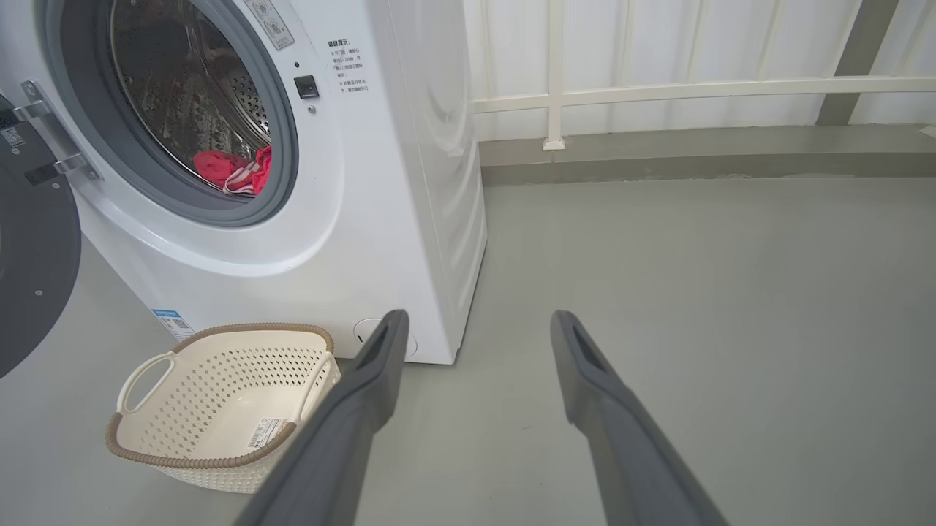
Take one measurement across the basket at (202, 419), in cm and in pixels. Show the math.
Actual span ≈ 23.2 cm
Opposite edges: (164, 472), (273, 324)
Span in pixels = √((273 - 164)² + (472 - 324)²) = 184 px
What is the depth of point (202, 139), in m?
0.611
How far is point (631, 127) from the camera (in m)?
1.198
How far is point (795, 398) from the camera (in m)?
0.479
